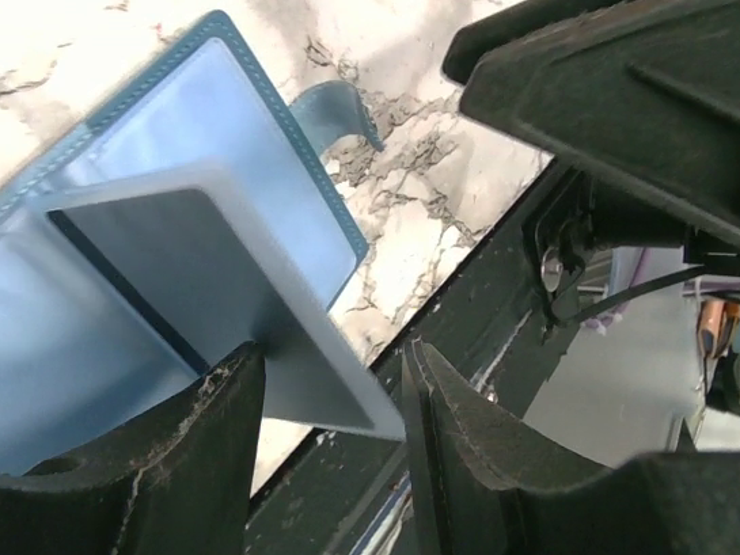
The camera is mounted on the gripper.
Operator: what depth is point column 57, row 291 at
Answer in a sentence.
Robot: That's 6in.
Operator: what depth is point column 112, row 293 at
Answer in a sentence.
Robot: That's 6in.
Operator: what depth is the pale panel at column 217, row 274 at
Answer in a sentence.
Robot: That's 5in.
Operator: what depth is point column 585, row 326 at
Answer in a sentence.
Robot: That's 18in.
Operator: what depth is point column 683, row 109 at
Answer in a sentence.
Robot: That's 5in.
